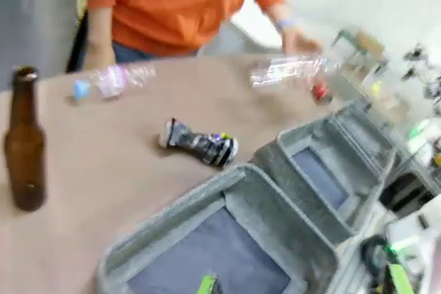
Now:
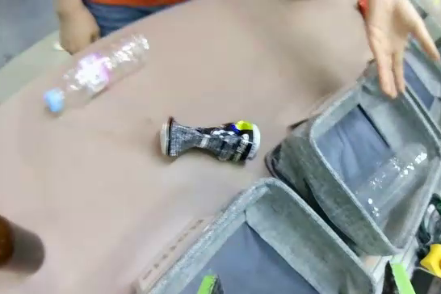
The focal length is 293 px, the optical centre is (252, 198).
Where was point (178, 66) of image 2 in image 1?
[174, 97]
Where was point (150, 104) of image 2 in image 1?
[151, 116]
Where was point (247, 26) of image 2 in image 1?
[224, 83]
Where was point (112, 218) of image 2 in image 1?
[113, 185]
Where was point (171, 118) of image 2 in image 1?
[173, 119]
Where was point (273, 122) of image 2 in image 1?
[243, 148]
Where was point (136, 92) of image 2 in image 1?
[141, 106]
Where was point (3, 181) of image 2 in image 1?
hidden
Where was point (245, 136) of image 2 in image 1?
[228, 140]
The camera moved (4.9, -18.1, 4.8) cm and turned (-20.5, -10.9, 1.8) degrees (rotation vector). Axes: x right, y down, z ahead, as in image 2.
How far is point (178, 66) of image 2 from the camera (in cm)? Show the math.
Match in image 1: (174, 97)
Lens distortion: too large to triangulate
Estimated depth ~ 43.4 cm
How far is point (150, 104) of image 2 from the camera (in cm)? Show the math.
Match in image 1: (151, 116)
Lens distortion: too large to triangulate
Estimated depth ~ 40.1 cm
